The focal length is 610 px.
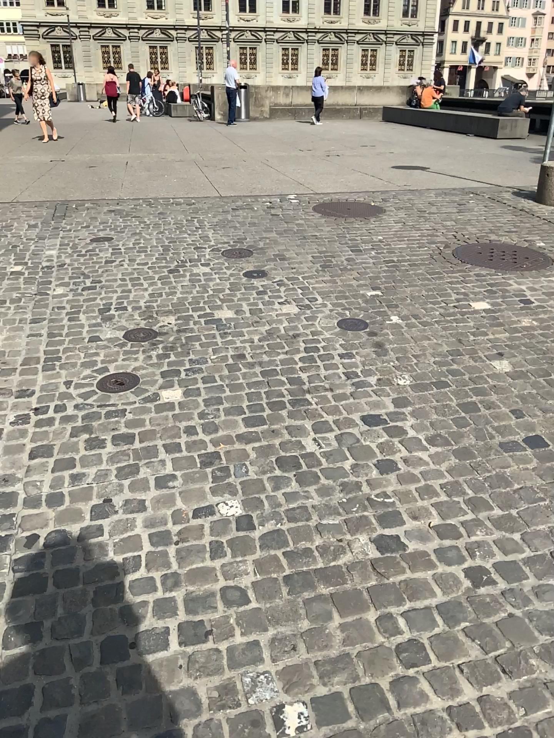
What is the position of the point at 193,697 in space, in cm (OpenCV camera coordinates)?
(-21, 85, 156)

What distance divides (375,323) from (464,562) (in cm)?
185

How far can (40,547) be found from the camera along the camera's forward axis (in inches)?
79.1

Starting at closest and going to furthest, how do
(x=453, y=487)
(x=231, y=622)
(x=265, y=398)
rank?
1. (x=231, y=622)
2. (x=453, y=487)
3. (x=265, y=398)

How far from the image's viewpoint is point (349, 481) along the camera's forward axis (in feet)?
7.62

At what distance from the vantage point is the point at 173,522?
2.12 metres

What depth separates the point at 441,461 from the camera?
2.43 metres

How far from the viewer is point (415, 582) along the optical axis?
1890 mm

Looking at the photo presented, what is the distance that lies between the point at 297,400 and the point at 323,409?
14 cm

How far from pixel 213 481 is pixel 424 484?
0.79m

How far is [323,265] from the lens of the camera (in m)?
4.49

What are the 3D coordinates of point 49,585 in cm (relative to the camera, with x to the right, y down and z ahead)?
(-69, 68, 187)

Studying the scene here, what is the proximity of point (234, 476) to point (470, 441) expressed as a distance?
3.25 feet

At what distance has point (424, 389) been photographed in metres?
2.92

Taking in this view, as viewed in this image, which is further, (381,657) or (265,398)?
(265,398)

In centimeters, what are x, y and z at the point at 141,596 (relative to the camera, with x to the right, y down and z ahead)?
(-40, 70, 184)

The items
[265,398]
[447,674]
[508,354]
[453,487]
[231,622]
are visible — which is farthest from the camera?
[508,354]

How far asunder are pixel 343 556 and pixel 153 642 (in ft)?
2.12

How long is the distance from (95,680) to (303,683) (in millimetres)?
540

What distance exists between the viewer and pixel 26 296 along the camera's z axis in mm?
3863

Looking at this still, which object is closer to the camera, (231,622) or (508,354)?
(231,622)

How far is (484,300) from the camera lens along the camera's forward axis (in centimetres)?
392

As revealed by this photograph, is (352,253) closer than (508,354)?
No
